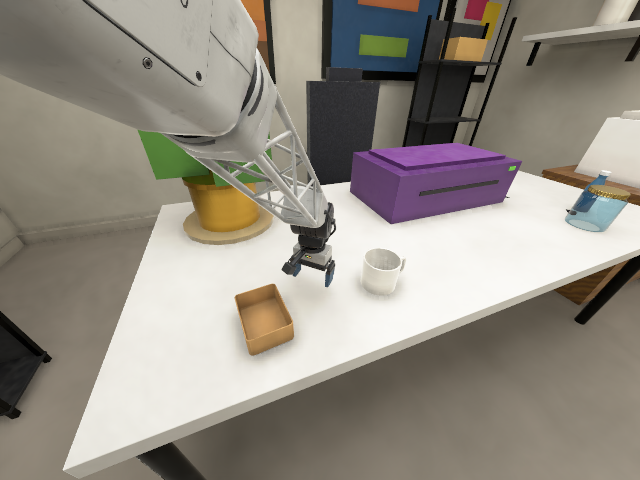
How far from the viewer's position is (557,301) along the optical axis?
1690 mm

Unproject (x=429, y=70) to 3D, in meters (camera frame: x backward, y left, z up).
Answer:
(-2.218, -1.025, 1.586)

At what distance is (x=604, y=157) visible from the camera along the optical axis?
4.948 ft

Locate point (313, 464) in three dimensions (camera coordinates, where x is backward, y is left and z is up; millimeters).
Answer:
(-949, 26, -899)

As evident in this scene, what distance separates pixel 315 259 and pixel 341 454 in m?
0.909

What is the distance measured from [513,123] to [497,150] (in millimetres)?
325

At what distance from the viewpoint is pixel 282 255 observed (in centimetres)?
85.7

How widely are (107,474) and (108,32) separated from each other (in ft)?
4.871

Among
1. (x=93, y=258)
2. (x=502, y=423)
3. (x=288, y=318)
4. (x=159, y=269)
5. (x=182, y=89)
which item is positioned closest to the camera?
(x=182, y=89)

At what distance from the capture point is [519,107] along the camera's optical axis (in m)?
2.731

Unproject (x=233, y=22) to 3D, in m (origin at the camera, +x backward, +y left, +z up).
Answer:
(-0.144, 0.053, 0.132)

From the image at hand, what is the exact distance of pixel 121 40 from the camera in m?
0.089

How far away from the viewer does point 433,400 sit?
1148mm

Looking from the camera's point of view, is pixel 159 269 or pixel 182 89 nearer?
pixel 182 89

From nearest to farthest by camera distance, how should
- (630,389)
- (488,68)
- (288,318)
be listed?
(288,318), (630,389), (488,68)

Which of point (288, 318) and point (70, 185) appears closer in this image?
point (288, 318)

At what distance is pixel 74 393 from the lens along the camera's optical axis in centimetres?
114.7

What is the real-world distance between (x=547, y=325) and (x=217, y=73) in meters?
2.151

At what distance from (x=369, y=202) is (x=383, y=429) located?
103.6cm

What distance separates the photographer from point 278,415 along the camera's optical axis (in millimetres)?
1086

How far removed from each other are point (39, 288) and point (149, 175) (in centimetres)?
118.6

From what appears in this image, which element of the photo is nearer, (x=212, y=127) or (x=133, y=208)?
(x=212, y=127)

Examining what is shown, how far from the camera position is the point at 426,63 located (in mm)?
2154
